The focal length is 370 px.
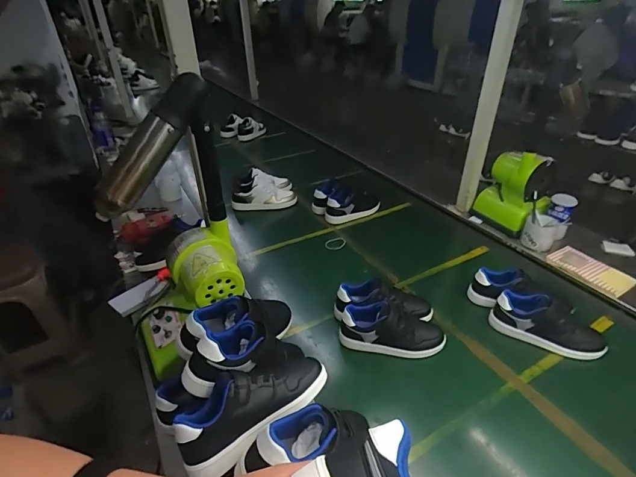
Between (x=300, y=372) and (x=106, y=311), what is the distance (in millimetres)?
1492

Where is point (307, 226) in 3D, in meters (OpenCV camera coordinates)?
(-0.039, -0.043, 1.373)

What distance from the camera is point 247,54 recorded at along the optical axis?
7.848 feet

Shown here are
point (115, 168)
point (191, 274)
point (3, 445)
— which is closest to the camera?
point (3, 445)

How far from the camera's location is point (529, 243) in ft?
3.543

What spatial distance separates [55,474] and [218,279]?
0.428 meters

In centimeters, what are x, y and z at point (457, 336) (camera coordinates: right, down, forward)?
(30.9, 21.8, 82.7)

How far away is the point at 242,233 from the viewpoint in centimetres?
125.3

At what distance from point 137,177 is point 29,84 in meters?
1.320

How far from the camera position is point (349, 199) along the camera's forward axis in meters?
1.258

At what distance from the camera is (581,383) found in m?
0.836

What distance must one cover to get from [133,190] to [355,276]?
0.629 metres

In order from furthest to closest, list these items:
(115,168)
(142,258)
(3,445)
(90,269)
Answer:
(90,269), (142,258), (115,168), (3,445)

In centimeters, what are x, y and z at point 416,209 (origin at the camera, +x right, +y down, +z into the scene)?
(35.0, -10.4, 132.7)

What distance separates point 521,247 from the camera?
1.081 meters

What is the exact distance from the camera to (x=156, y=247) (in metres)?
1.079

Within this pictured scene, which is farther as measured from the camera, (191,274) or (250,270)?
(250,270)

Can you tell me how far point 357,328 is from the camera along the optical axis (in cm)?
78.4

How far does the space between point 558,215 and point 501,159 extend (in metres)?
0.238

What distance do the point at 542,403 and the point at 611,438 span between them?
0.715ft

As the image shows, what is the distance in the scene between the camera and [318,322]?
0.875 metres

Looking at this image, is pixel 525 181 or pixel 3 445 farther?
pixel 525 181

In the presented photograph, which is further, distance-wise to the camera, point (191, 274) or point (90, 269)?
point (90, 269)
